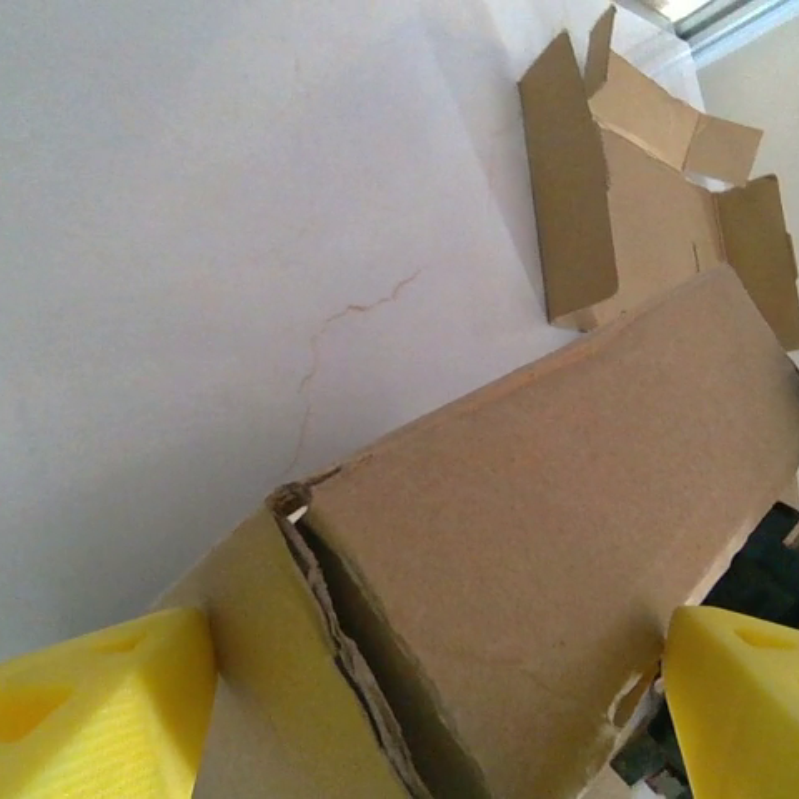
pixel of the box: (561,500)
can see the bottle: No.
